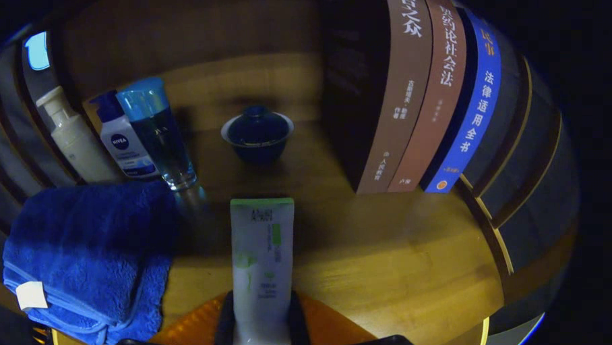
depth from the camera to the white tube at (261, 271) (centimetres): 10.2
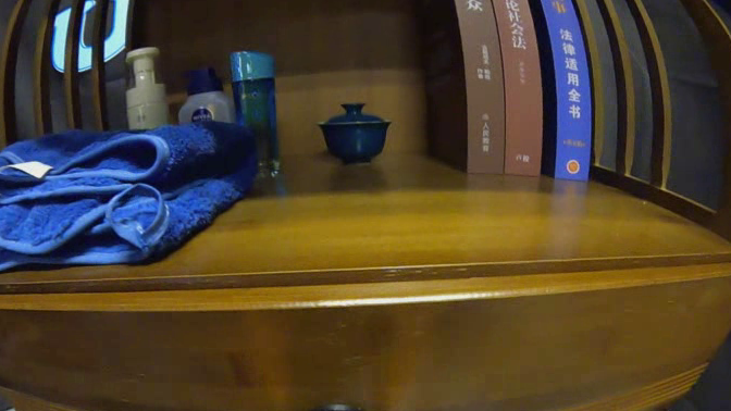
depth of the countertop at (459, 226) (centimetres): 16.3
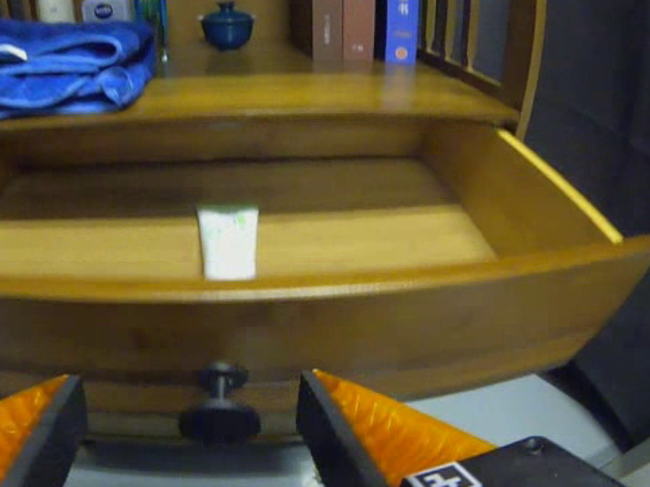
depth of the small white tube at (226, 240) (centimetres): 35.9
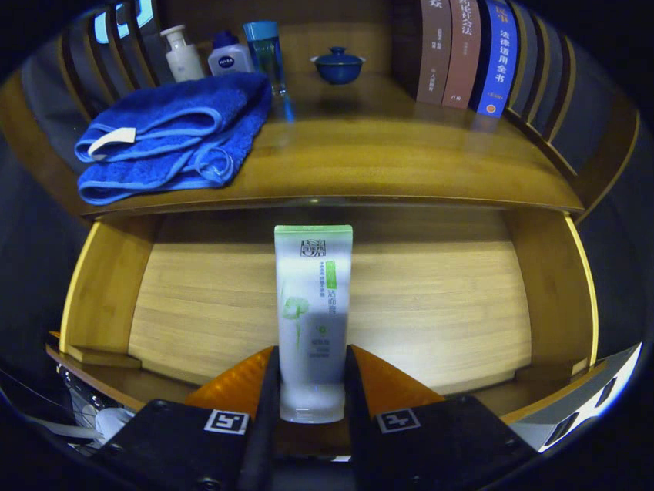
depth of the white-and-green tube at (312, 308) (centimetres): 11.5
